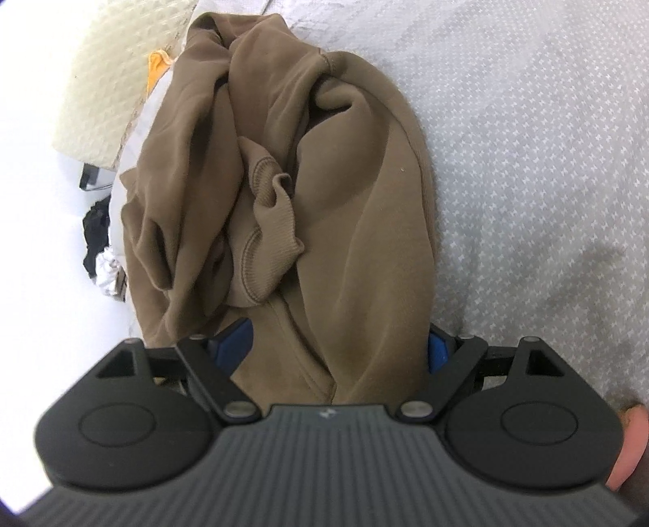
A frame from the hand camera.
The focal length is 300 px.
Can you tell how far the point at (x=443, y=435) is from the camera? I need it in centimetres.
5.1 centimetres
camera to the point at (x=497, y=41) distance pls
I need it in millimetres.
154 millimetres
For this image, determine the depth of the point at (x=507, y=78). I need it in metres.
0.151 metres
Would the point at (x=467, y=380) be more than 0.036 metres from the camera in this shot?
yes
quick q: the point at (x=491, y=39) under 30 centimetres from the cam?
yes
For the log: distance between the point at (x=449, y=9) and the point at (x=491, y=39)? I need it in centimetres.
6.3 centimetres
